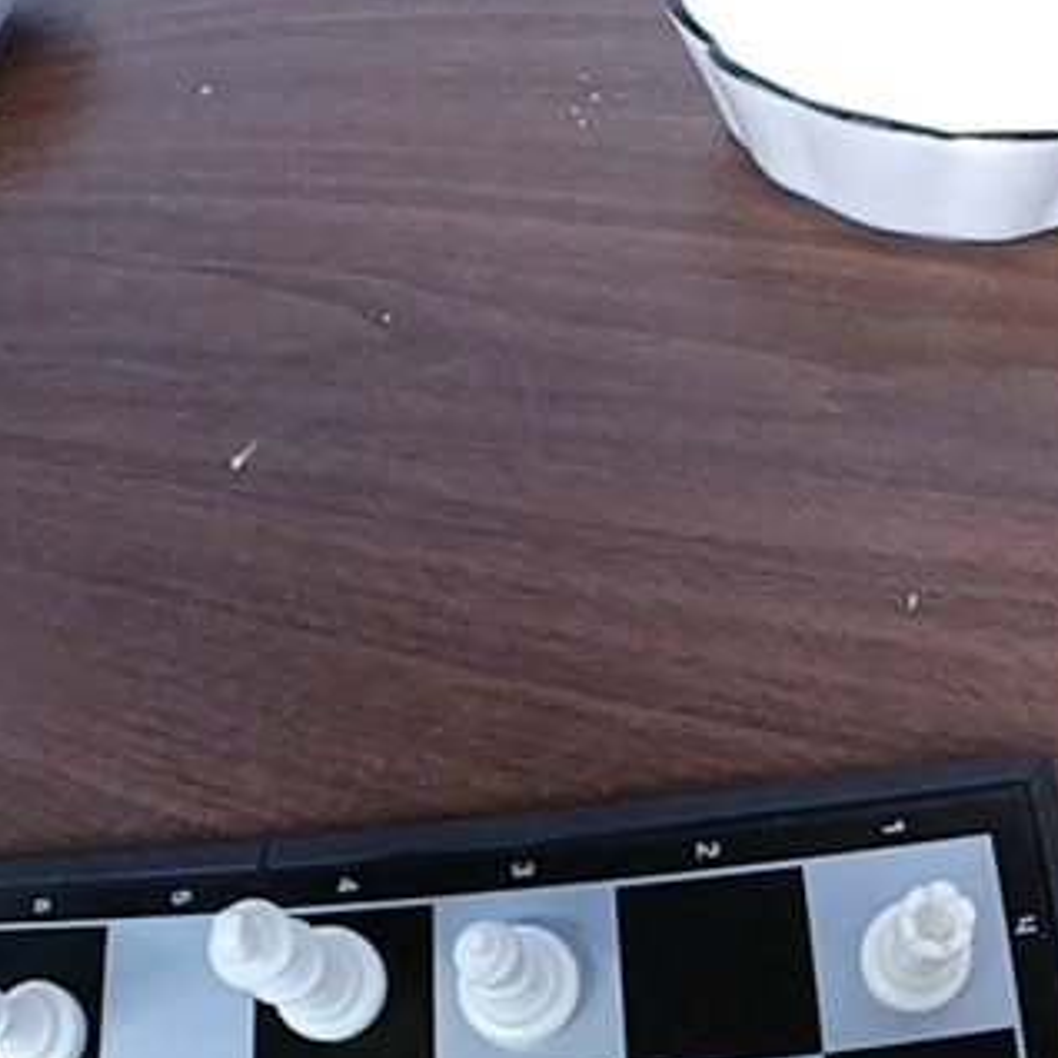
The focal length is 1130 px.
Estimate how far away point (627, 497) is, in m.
0.24
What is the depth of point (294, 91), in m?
0.34
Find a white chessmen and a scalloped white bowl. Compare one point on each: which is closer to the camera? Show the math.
White chessmen: at (324, 979), depth ≈ 17.7 cm
Scalloped white bowl: at (946, 91), depth ≈ 26.7 cm
Depths: 17.7 < 26.7
Closer: white chessmen
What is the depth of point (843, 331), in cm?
24.5
